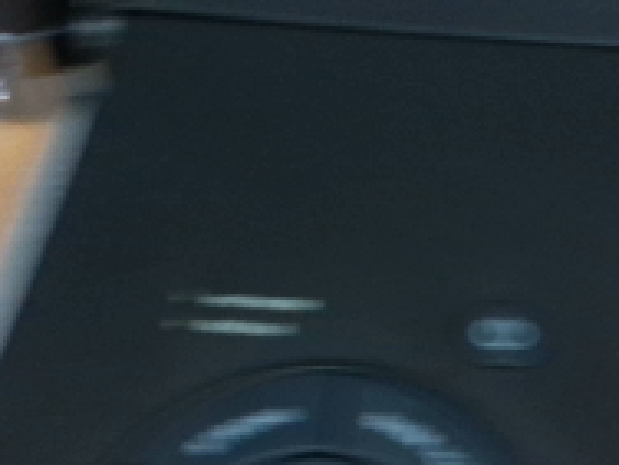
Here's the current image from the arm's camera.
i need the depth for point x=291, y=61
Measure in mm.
191mm.
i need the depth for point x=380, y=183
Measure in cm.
17.4cm.
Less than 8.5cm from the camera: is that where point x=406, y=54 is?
No.
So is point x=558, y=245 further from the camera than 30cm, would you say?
No.
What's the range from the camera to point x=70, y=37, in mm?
223mm.
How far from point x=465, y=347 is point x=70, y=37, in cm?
11.8cm.
